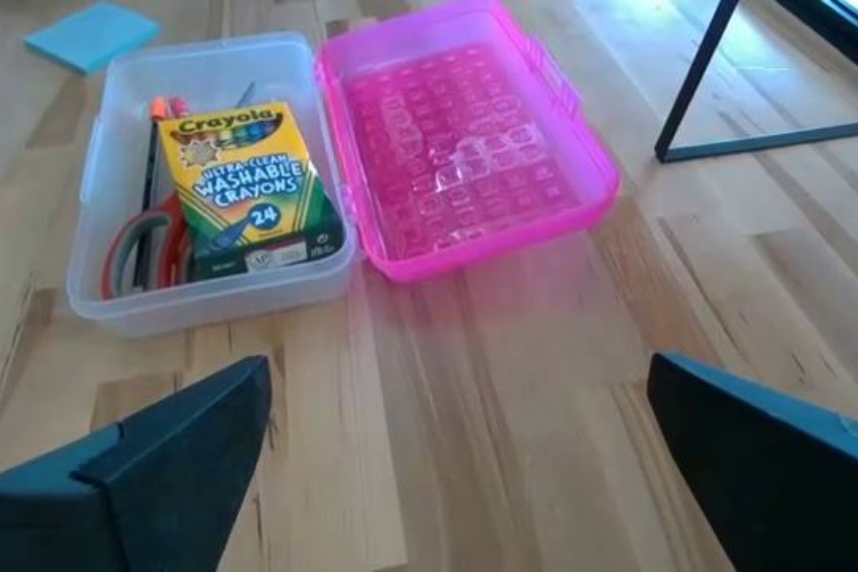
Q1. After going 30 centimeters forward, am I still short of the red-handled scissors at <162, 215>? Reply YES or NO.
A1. NO

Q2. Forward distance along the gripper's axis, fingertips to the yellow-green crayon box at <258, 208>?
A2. 15.5 centimeters

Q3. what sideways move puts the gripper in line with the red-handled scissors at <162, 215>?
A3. left by 14.9 centimeters

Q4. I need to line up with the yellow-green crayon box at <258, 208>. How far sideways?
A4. left by 8.9 centimeters

